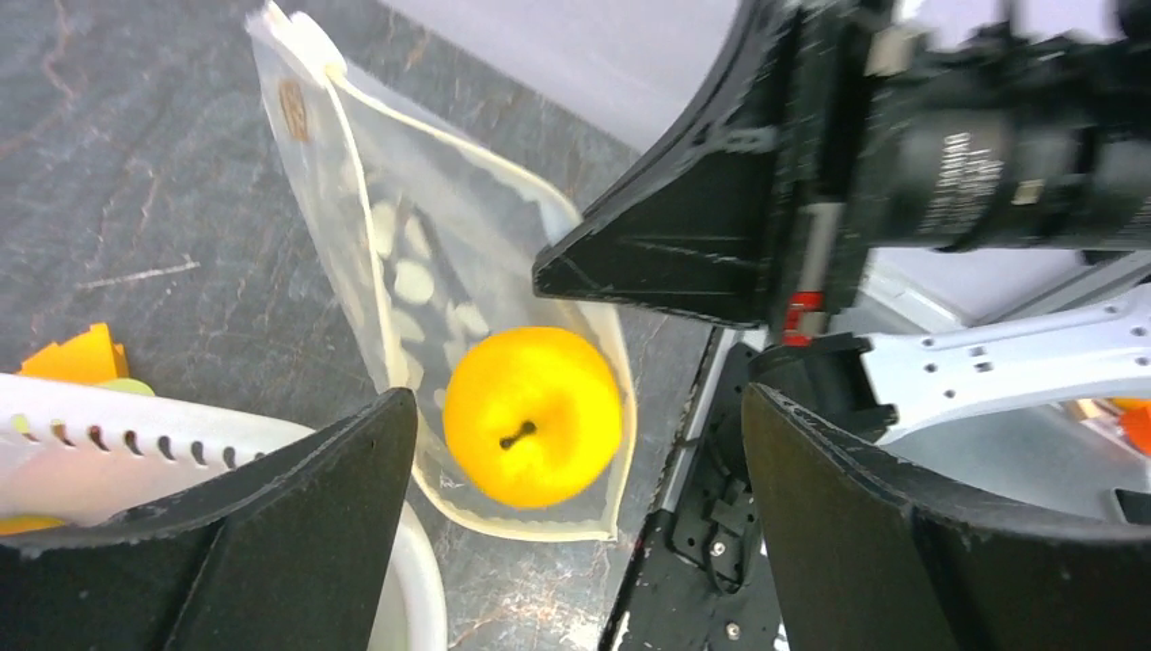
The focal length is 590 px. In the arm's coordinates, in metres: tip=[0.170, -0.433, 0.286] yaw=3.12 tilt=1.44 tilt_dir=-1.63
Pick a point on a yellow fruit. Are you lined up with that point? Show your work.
Yellow fruit: pixel (534, 407)
Where the gripper would land if it went straight down: (525, 470)
Error right in the picture ≈ 0.001 m
Error up in the picture ≈ 0.019 m
Picture right, in the arm's axes = (cos(yaw), sin(yaw)) = (cos(3.12), sin(3.12)) = (-1.000, 0.022)
Picture up, in the arm's axes = (-sin(yaw), cos(yaw)) = (-0.022, -1.000)
Move = error right × picture right + error up × picture up = 0.001 × (-1.000, 0.022) + 0.019 × (-0.022, -1.000) = (-0.001, -0.019) m
Goal = tip + move = (0.170, -0.433) + (-0.001, -0.019) = (0.169, -0.452) m
Distance to move = √((-0.001)² + (-0.019)²) = 0.019 m
Lined up (within 0.02 m)? 0.019 < 0.02, so yes
